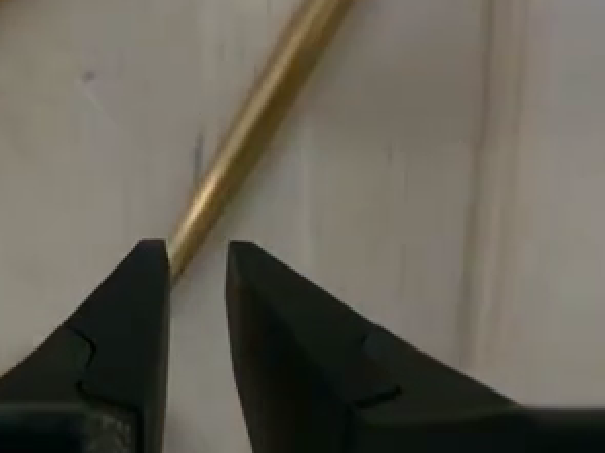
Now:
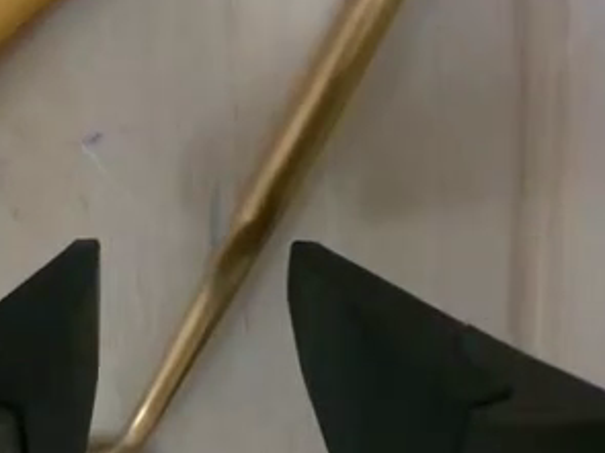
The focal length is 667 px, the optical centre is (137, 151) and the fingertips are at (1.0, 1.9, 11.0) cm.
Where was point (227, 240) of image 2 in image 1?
[210, 175]
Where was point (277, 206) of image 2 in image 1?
[256, 148]
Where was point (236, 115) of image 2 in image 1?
[223, 59]
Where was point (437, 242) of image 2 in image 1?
[405, 181]
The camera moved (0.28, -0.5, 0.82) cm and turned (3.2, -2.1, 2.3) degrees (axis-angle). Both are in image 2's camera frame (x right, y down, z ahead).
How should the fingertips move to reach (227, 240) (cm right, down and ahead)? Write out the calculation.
Match in image 1: (210, 175)
Lens distortion: small
Without the rotation = (210, 175) rotated by (-3.2, 2.1, -2.3) degrees = (237, 209)
Parallax in y = 209 - 240 = -31 px
Pixels from centre = 209 - 151 = 58 px
Depth = (focal length * move down - pixels from centre * move ahead) / parallax = (667 * (-0.5) - 58 * 0.82) / (-31) = (-333.5 - 47.56) / (-31) = -381.06 / (-31) = 12.3 cm
Right of the camera = (x - centre x) * depth / focal length = (227 - 137) * 12.3 / 667 = 1.7 cm
Down from the camera = (y - centre y) * depth / focal length = (240 - 151) * 12.3 / 667 = 1.6 cm
From the fingertips = (right, down, depth) - fingertips = (1.7, 1.6, 12.3) - (1.0, 1.9, 11.0) = (0.7, -0.3, 1.3) cm
If I closed now, would that point be between the fingertips? maybe
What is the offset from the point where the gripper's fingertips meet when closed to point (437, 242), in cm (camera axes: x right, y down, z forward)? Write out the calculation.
Match in image 1: (405, 181)
Lens distortion: small
Without the rotation = (405, 181) rotated by (-3.2, 2.1, -2.3) degrees = (437, 208)
Parallax in y = 208 - 242 = -34 px
Pixels from centre = 208 - 151 = 57 px
Depth = (focal length * move down - pixels from centre * move ahead) / parallax = (667 * (-0.5) - 57 * 0.82) / (-34) = (-333.5 - 46.74) / (-34) = -380.24 / (-34) = 11.2 cm
Right of the camera = (x - centre x) * depth / focal length = (437 - 137) * 11.2 / 667 = 5.0 cm
Down from the camera = (y - centre y) * depth / focal length = (242 - 151) * 11.2 / 667 = 1.5 cm
From the fingertips = (right, down, depth) - fingertips = (5.0, 1.5, 11.2) - (1.0, 1.9, 11.0) = (4.0, -0.4, 0.2) cm
If I closed now, would that point be between the fingertips? maybe
